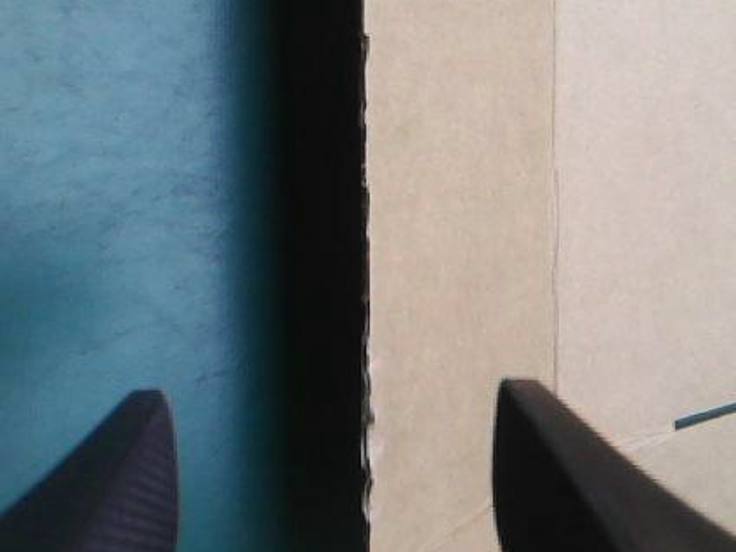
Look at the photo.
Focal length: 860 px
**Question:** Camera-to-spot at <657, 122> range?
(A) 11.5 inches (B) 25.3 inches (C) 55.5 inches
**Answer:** A

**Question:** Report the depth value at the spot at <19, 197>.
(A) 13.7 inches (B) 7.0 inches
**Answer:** B

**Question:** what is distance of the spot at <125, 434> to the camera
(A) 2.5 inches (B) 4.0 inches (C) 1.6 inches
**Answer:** B

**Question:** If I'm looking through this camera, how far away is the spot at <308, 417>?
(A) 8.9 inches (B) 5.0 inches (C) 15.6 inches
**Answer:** A

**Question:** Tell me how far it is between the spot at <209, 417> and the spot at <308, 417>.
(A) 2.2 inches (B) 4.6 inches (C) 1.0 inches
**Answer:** C

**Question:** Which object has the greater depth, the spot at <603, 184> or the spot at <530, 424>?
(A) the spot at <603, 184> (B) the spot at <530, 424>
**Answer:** A

